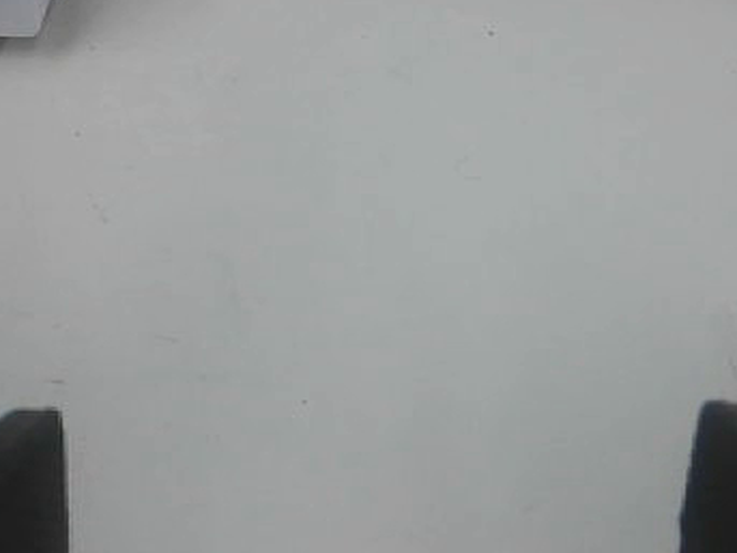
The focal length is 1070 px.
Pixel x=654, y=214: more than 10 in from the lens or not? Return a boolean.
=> true
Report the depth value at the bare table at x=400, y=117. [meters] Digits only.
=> 0.507
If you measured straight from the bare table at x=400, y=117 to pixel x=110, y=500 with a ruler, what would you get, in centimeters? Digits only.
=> 22.5
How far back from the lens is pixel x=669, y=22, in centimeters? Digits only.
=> 56.4
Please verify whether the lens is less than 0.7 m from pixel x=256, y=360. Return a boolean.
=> true
